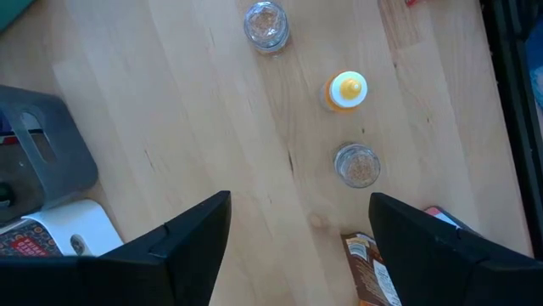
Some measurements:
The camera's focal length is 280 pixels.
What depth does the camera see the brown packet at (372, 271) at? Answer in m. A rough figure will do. 0.26m.
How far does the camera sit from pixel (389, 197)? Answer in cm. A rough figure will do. 10cm.
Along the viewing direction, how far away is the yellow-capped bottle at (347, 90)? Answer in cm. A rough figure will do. 20cm.
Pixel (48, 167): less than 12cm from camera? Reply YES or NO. NO.
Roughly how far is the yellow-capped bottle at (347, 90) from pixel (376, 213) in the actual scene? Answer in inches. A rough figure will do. 5in.
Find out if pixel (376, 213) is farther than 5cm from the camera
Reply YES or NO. YES.
